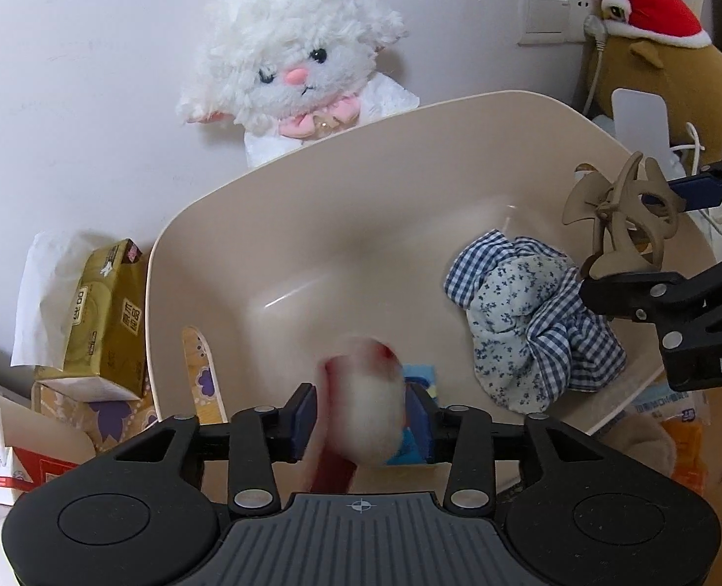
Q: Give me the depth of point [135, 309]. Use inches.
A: 12
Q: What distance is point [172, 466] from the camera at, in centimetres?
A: 7
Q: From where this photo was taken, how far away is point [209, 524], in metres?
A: 0.05
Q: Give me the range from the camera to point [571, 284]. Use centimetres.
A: 23
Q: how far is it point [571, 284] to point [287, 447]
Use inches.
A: 9
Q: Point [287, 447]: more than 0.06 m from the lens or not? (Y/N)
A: Y
